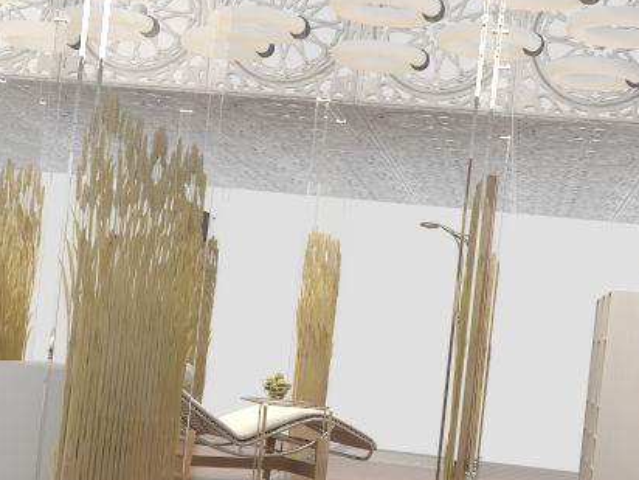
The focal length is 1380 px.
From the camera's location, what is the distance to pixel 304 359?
31.7 feet

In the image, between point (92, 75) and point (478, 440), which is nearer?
point (92, 75)

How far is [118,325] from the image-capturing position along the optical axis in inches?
200

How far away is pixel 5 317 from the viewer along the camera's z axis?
289 inches

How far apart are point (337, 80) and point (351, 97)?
0.58ft

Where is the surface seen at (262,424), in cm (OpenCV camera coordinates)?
(-32, 104, 769)

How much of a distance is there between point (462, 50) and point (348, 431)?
9.61 ft

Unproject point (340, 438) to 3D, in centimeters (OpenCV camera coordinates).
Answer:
(13, 128, 878)

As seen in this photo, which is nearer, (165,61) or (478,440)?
(165,61)

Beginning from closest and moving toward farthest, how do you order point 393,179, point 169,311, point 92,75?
1. point 92,75
2. point 169,311
3. point 393,179

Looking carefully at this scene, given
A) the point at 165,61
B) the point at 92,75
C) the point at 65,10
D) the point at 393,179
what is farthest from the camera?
the point at 393,179

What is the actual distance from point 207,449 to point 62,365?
228 inches

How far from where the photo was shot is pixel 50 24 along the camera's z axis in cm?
766

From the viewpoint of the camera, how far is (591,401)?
34.2ft

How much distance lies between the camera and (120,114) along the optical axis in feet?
16.0

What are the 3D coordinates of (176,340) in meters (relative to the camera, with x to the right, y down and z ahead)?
(-0.62, 0.44, 5.96)

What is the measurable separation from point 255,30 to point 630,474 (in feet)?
13.4

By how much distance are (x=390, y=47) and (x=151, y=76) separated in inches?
196

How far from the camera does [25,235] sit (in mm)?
7536

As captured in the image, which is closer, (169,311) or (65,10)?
(169,311)

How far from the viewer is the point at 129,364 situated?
207 inches

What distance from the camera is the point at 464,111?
10.9 metres

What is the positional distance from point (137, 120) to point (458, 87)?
609 centimetres
